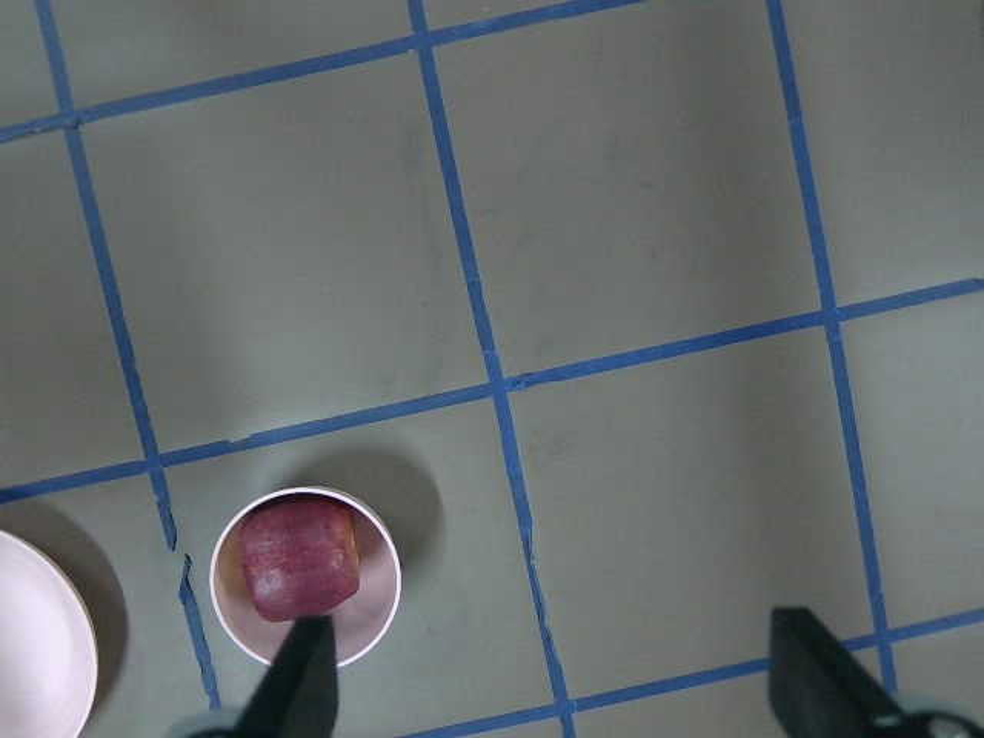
Prompt: Relative to my gripper, is the small deep pink bowl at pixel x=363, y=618 on the left or the right?
Response: left

Prompt: Measured only along the gripper's pointing direction, how far away from the fingertips is the small deep pink bowl? A rough figure will do.
Response: 306 millimeters

